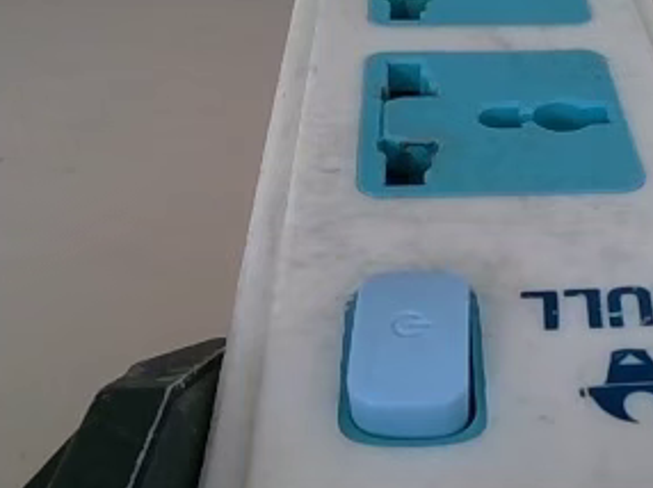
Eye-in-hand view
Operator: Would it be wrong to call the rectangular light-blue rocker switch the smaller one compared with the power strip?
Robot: no
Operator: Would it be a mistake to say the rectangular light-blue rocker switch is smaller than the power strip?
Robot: no
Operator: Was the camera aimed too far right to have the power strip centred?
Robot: no
